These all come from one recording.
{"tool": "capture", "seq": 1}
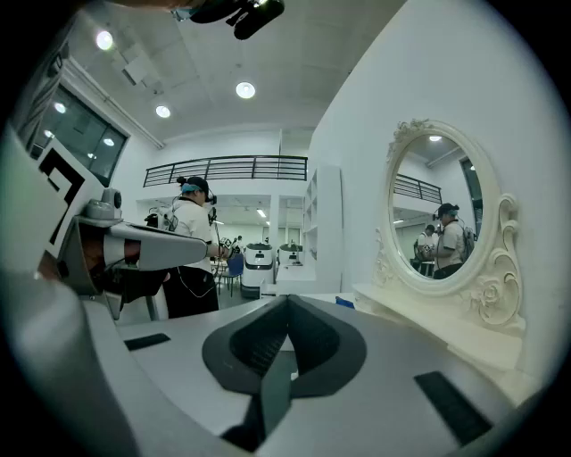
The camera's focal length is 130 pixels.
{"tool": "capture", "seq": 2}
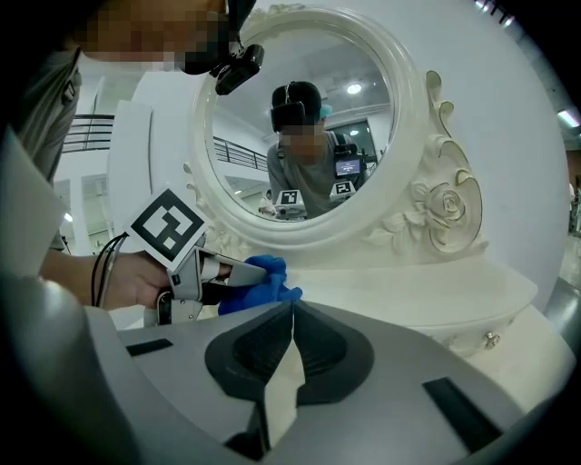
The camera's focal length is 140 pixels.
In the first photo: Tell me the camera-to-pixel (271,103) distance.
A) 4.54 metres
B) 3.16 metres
B
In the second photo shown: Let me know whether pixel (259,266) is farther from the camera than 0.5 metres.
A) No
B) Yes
A
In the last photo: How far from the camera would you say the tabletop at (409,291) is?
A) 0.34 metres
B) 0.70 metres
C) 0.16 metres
C
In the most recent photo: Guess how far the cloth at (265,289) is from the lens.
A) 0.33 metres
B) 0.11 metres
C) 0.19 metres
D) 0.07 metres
C
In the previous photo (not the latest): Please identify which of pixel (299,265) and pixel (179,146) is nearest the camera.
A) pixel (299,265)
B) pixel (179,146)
A
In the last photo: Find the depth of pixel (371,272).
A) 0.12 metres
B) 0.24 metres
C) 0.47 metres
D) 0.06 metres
B
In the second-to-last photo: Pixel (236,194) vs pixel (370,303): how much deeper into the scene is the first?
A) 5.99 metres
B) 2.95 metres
B
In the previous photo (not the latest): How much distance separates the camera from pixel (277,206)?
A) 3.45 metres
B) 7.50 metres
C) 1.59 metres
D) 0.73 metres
A
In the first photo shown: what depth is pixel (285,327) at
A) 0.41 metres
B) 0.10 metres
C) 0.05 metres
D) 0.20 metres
B
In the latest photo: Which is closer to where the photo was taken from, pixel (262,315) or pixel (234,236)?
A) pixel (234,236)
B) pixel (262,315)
B
